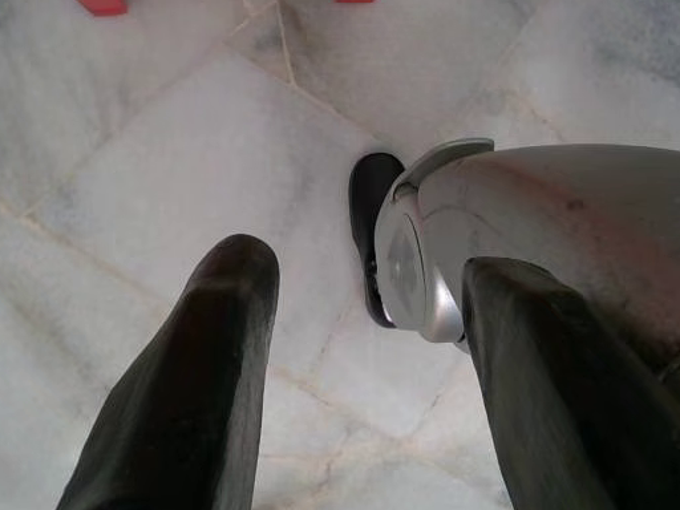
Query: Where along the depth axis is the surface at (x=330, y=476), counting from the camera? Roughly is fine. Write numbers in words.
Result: Sixty-seven centimetres.
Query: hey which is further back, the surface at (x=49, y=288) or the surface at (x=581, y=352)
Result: The surface at (x=49, y=288).
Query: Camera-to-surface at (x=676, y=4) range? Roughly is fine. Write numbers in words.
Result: Fifty-nine centimetres.
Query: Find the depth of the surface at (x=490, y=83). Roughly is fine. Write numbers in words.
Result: Sixty centimetres.
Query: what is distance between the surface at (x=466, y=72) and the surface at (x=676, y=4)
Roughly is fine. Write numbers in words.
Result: Twenty-four centimetres.
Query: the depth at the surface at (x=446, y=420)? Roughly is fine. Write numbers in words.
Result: Sixty-five centimetres.
